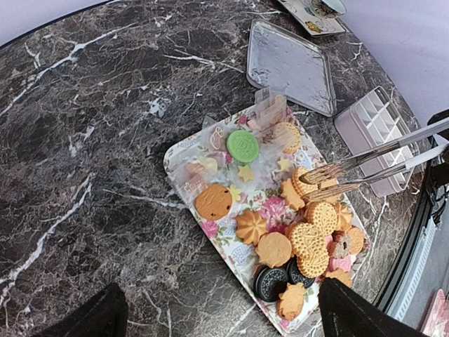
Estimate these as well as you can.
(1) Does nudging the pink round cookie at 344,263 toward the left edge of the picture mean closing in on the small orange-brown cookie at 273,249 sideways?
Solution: yes
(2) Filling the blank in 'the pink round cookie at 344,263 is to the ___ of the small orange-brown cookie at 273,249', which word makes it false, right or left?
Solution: left
